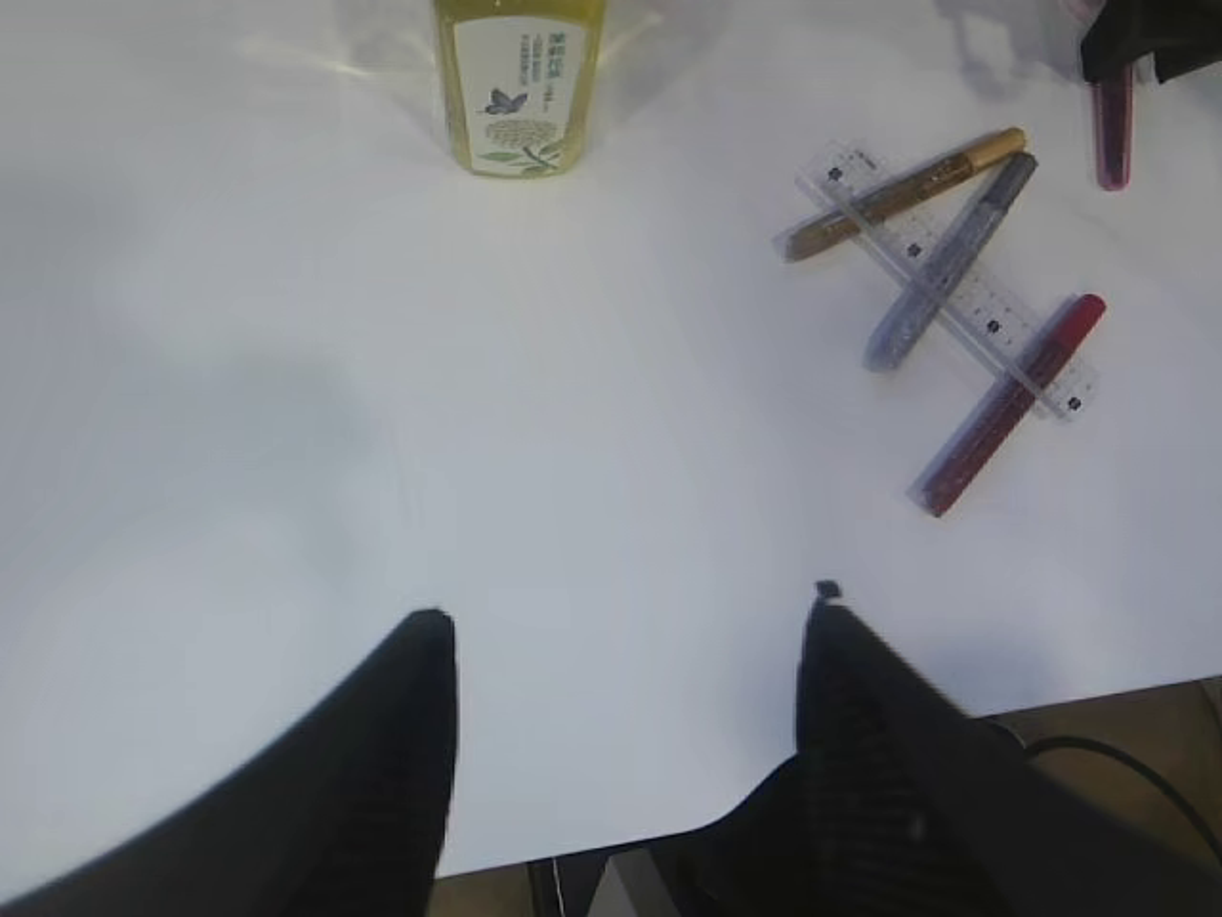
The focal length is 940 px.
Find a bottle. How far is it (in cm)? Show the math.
Pixel: (520, 88)
Opposite edges: (443, 89), (592, 89)
Span in pixels = 592 - 443 = 149 px
Physical span ≈ 5.7 cm
Distance from the camera = focal length × physical span / span in pixels = 940 × 5.7 / 149 = 36.0 cm
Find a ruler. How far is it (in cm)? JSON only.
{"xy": [980, 304], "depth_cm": 44.6}
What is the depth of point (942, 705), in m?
0.09
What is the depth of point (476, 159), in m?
0.41
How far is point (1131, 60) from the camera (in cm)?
43.9
